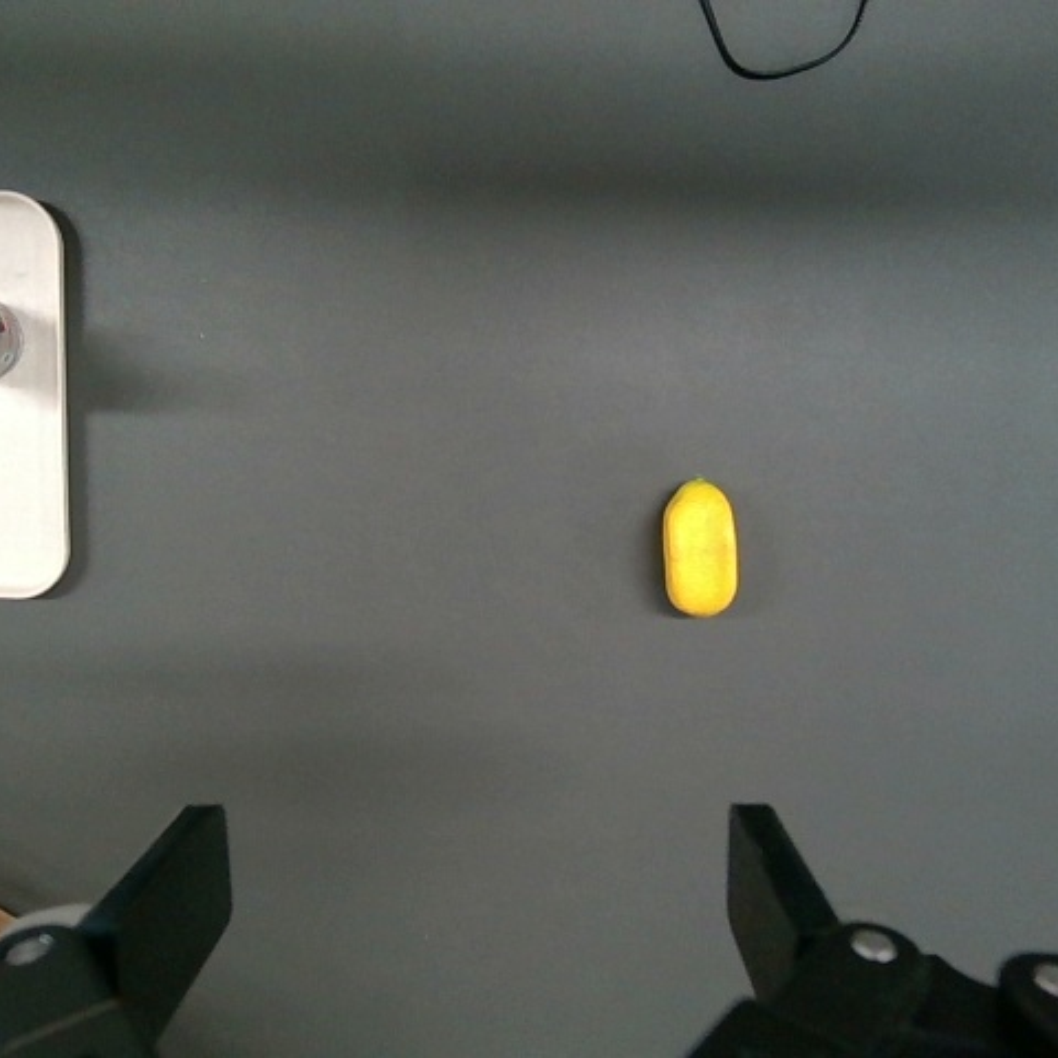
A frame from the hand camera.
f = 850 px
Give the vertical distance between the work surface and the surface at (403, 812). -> Its height is 0.0 centimeters.
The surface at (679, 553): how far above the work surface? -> It's 4.8 centimeters up.
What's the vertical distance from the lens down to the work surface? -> The camera is at 57.0 centimeters.
